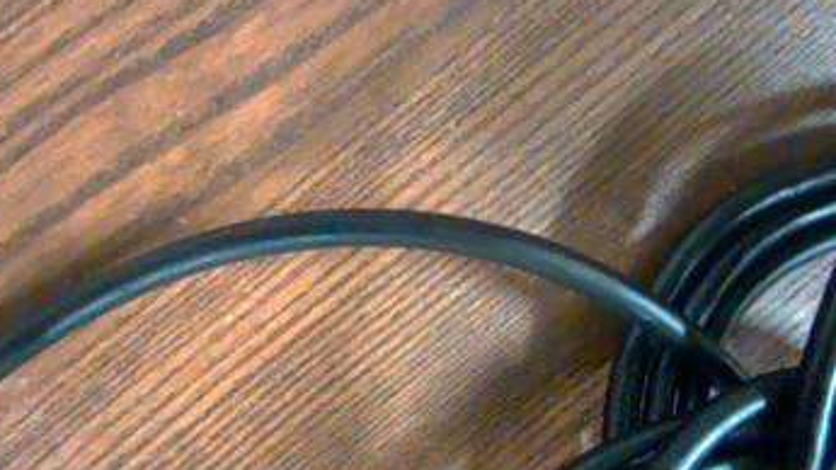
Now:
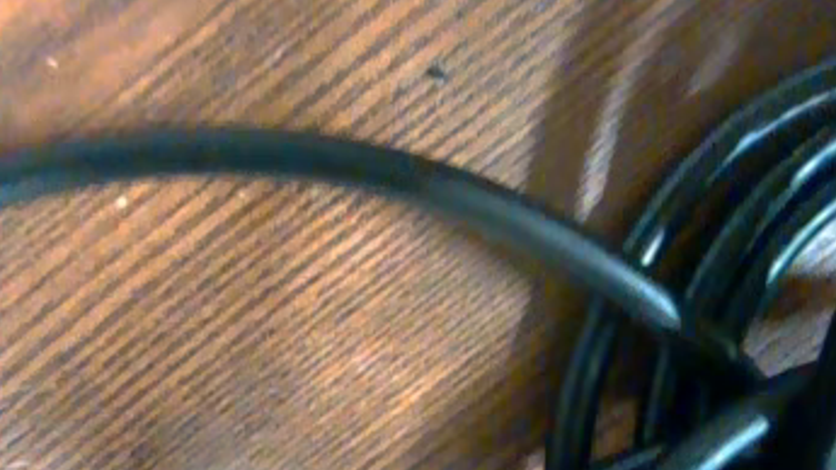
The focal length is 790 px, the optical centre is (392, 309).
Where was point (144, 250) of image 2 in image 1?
[244, 352]
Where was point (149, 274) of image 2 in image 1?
[247, 370]
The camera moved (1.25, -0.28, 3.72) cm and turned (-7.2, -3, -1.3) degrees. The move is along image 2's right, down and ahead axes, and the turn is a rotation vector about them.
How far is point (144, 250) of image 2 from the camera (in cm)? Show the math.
In image 1: (244, 352)
Lens distortion: small
Corrected for the turn = (244, 352) rotated by (7.2, 3, 1.3) degrees = (287, 250)
Disparity in x = 287 − 144 = 143 px
Pixels from centre = 287 − 392 = -105 px
Depth = (focal length × move right − pixels from centre × move ahead) / disparity = (790 × 1.25 − (-105) × 3.72) / 143 = (987.5 − (-390.6)) / 143 = 1378.1 / 143 = 9.6 cm
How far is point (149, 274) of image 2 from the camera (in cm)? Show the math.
In image 1: (247, 370)
Lens distortion: small
Corrected for the turn = (247, 370) rotated by (7.2, 3, 1.3) degrees = (289, 268)
Disparity in x = 289 − 149 = 140 px
Pixels from centre = 289 − 392 = -103 px
Depth = (focal length × move right − pixels from centre × move ahead) / disparity = (790 × 1.25 − (-103) × 3.72) / 140 = (987.5 − (-383.16)) / 140 = 1370.66 / 140 = 9.8 cm
